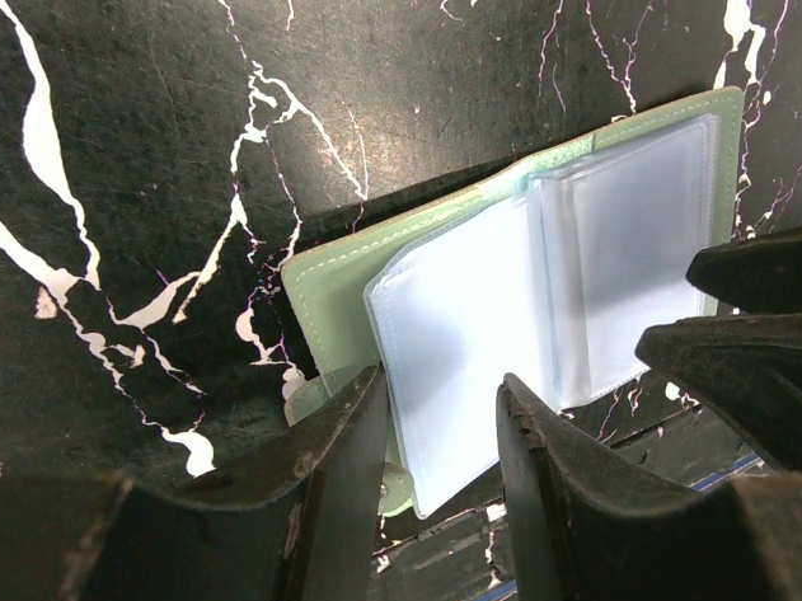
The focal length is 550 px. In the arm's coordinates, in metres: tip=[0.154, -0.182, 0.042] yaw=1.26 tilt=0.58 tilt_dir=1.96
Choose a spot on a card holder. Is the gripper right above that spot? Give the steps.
Card holder: at (526, 292)
Going straight down, the gripper lands at: (425, 358)
Error right in the picture ~ 0.039 m
Error up in the picture ~ 0.008 m
Picture right, in the arm's axes = (cos(yaw), sin(yaw)) = (cos(1.26), sin(1.26)) = (0.306, 0.952)
Picture up, in the arm's axes = (-sin(yaw), cos(yaw)) = (-0.952, 0.306)
Move = error right * picture right + error up * picture up = 0.039 * (0.306, 0.952) + 0.008 * (-0.952, 0.306) = (0.004, 0.040) m
Goal = tip + move = (0.154, -0.182) + (0.004, 0.040) = (0.158, -0.142) m
Distance to move = sqrt(0.004**2 + 0.040**2) = 0.040 m
Lined up (within 0.02 m)? 0.040 >= 0.02, so no
